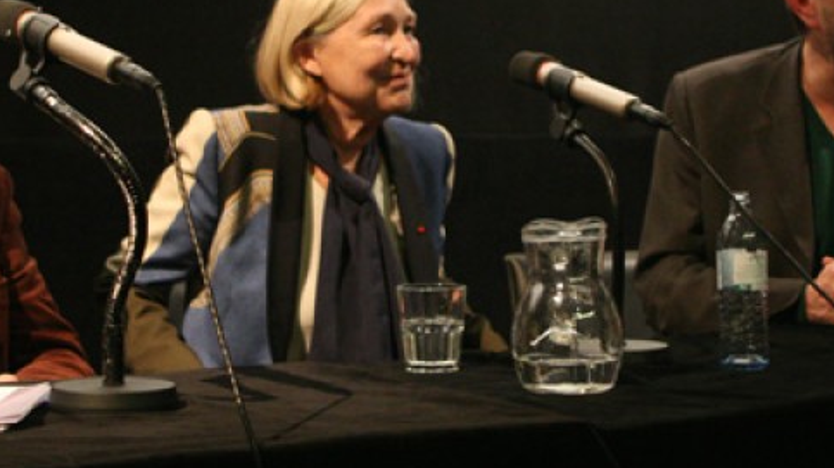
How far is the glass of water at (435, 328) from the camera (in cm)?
217.6
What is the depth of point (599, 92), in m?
2.375
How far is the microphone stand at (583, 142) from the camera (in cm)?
239.1
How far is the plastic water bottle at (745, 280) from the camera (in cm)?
227.9
